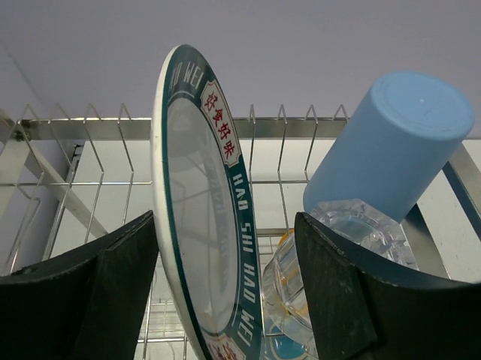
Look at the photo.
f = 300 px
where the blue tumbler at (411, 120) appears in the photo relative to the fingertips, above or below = above
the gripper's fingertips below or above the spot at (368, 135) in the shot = below
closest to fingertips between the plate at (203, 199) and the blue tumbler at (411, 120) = plate
